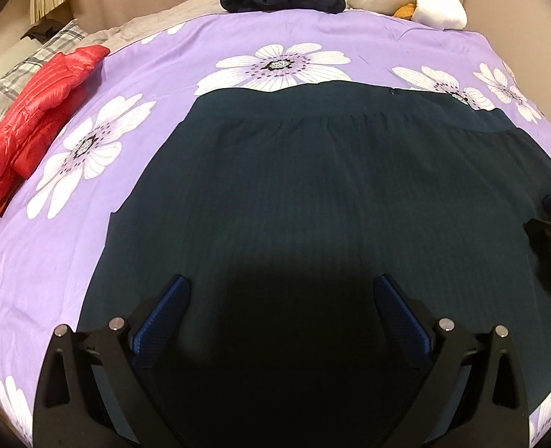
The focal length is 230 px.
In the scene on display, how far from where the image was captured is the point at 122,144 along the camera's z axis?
0.232 metres

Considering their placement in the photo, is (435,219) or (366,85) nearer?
(435,219)

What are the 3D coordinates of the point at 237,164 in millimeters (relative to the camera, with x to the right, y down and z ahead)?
(-26, -41, 153)

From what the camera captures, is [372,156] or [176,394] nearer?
[176,394]

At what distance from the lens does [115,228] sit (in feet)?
0.454

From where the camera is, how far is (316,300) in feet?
0.347

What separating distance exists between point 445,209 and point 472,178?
49 millimetres

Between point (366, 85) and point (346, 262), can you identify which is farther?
point (366, 85)

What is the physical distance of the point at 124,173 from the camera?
0.664 ft

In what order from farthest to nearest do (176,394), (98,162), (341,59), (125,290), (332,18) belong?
(332,18)
(341,59)
(98,162)
(125,290)
(176,394)

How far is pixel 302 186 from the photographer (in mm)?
137

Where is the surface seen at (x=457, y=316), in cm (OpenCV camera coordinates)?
(9.8, 5.2, 8.7)

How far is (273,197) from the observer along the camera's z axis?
0.444ft

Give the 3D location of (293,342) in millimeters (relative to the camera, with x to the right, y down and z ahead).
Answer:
(8, 55, 97)

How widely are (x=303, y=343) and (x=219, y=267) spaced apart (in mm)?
57

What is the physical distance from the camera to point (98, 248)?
156 mm

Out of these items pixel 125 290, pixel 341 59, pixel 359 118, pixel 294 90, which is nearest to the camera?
pixel 125 290

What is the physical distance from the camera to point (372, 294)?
0.339 feet

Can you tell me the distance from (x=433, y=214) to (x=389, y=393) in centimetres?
10.5

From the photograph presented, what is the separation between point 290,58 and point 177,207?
1.073 ft

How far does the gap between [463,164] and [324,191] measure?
4.79 inches

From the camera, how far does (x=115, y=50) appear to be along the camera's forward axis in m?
0.370

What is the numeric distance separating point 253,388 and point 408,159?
0.553ft
